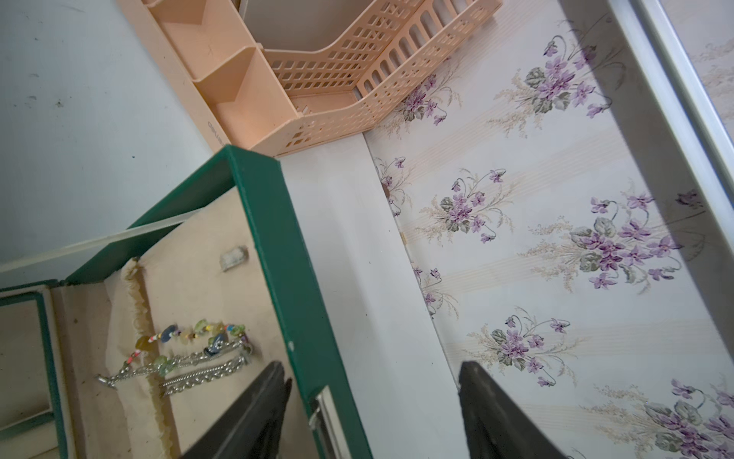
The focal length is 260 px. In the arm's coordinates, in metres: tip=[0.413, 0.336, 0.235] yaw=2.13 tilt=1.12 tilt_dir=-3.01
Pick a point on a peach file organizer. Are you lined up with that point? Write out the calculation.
Peach file organizer: pixel (273, 102)
Spot straight below the gripper: (347, 374)
Gap right in the image ≈ -0.027 m
Gap up in the image ≈ 0.260 m
Image right, in the arm's axes = (cos(yaw), sin(yaw)) = (cos(2.13), sin(2.13)) = (-0.531, 0.848)
Image up, in the arm's axes = (-sin(yaw), cos(yaw)) = (-0.848, -0.531)
Move = gap right × image right + gap up × image up = -0.027 × (-0.531, 0.848) + 0.260 × (-0.848, -0.531) = (-0.206, -0.161) m
New position = tip + move = (0.413, 0.336) + (-0.206, -0.161) = (0.207, 0.175) m
Distance to move = √((-0.206)² + (-0.161)²) = 0.261 m
Lined up (within 0.02 m)? 0.261 ≥ 0.02, so no
